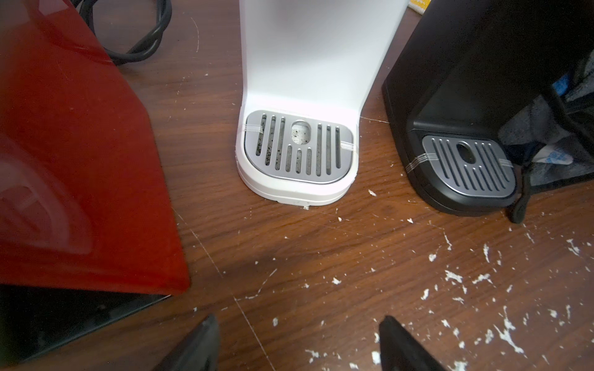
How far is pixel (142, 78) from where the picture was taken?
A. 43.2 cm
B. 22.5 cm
B. 22.5 cm
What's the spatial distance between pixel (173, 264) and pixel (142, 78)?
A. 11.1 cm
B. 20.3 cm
B. 20.3 cm
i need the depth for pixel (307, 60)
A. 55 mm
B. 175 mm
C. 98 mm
B. 175 mm
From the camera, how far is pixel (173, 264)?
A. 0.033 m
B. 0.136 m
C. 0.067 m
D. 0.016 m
B. 0.136 m
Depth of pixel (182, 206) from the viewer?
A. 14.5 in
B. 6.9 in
B. 6.9 in
